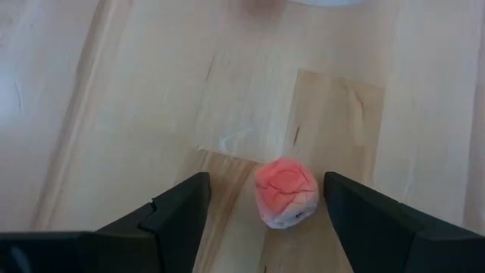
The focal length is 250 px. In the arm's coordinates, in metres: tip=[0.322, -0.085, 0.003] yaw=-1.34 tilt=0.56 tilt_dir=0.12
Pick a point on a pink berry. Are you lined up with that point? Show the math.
Pink berry: at (287, 192)
Where the gripper would land: (267, 181)
Offset right in the picture ≈ 0.005 m
Offset up in the picture ≈ -0.005 m
Picture right, in the arm's axes = (cos(yaw), sin(yaw)) = (cos(-1.34), sin(-1.34)) = (0.229, -0.973)
Picture up, in the arm's axes = (-sin(yaw), cos(yaw)) = (0.973, 0.229)
Move = offset right × picture right + offset up × picture up = 0.005 × (0.229, -0.973) + (-0.005) × (0.973, 0.229) = (-0.004, -0.006) m
Goal = tip + move = (0.322, -0.085) + (-0.004, -0.006) = (0.318, -0.091) m
Length of the move = √((-0.004)² + (-0.006)²) = 0.007 m
Lined up (within 0.02 m)? 0.007 < 0.02, so yes
